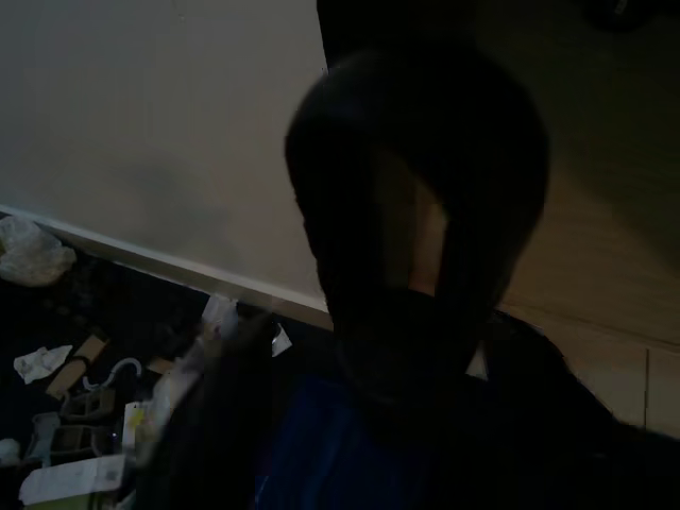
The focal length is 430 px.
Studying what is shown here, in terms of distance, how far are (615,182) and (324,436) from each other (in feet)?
2.56

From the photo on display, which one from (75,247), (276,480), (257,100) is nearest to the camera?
(257,100)

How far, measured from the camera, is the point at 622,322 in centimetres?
78.9

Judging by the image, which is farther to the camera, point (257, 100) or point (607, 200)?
point (607, 200)

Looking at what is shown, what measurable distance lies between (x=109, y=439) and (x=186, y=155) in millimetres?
516

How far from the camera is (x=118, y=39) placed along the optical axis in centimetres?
37.9

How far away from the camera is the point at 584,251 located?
84.3 centimetres

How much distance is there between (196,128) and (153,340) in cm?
51.2

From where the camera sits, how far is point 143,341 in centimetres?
81.6

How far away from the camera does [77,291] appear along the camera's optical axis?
0.88 metres

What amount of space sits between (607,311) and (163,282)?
2.844 feet

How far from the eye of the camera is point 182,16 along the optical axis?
33.2cm

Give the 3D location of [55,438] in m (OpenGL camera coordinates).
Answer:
(-0.465, -0.314, -0.728)

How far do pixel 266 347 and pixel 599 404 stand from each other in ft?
0.24

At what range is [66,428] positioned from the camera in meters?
0.73

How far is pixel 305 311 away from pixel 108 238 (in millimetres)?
434

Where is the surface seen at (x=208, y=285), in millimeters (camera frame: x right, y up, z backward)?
(-237, -64, -823)

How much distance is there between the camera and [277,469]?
669 mm

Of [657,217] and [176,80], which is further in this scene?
[657,217]

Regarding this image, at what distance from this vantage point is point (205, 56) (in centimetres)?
35.8

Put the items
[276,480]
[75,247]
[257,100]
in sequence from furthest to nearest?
1. [75,247]
2. [276,480]
3. [257,100]

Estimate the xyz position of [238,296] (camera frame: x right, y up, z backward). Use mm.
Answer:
(-178, -85, -811)

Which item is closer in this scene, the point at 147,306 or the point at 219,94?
the point at 219,94
